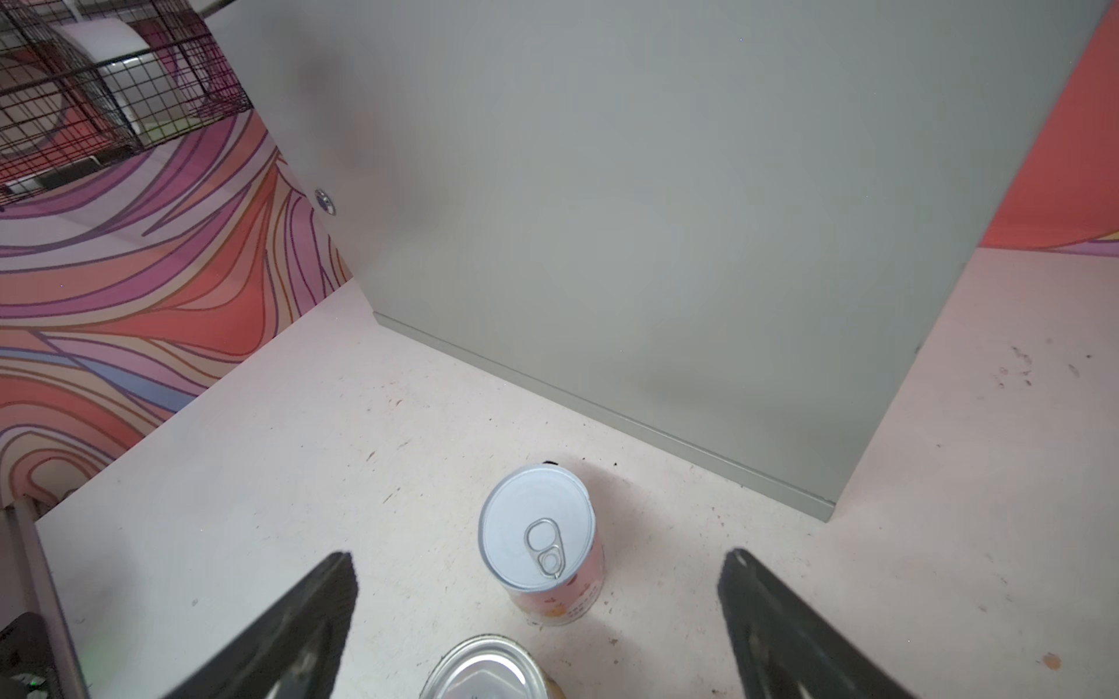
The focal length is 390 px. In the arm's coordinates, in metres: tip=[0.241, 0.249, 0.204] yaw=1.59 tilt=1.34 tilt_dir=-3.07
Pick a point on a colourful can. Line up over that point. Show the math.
Colourful can: pixel (484, 669)
Going straight down, the gripper lands: below the image
Error right in the image: about -0.051 m
Error up in the image: about 0.011 m
Image right, in the arm's axes = (cos(yaw), sin(yaw)) = (cos(1.59), sin(1.59)) = (-0.019, 1.000)
Image up, in the arm's axes = (-sin(yaw), cos(yaw)) = (-1.000, -0.019)
Move = error right * image right + error up * image up = -0.051 * (-0.019, 1.000) + 0.011 * (-1.000, -0.019) = (-0.010, -0.051) m
Target = tip + move = (0.241, 0.249) + (-0.010, -0.051) = (0.231, 0.198) m
Distance to move = sqrt((-0.010)^2 + (-0.051)^2) = 0.052 m
Lined up before moving (within 0.02 m)? 0.052 >= 0.02, so no
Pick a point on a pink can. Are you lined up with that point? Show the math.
Pink can: pixel (537, 536)
Going straight down, the gripper lands: below the image
Error right in the image: about -0.028 m
Error up in the image: about 0.074 m
Image right, in the arm's axes = (cos(yaw), sin(yaw)) = (cos(1.59), sin(1.59)) = (-0.019, 1.000)
Image up, in the arm's axes = (-sin(yaw), cos(yaw)) = (-1.000, -0.019)
Move = error right * image right + error up * image up = -0.028 * (-0.019, 1.000) + 0.074 * (-1.000, -0.019) = (-0.073, -0.029) m
Target = tip + move = (0.241, 0.249) + (-0.073, -0.029) = (0.168, 0.220) m
Distance to move = sqrt((-0.073)^2 + (-0.029)^2) = 0.079 m
Lined up (within 0.02 m)? 0.079 >= 0.02, so no
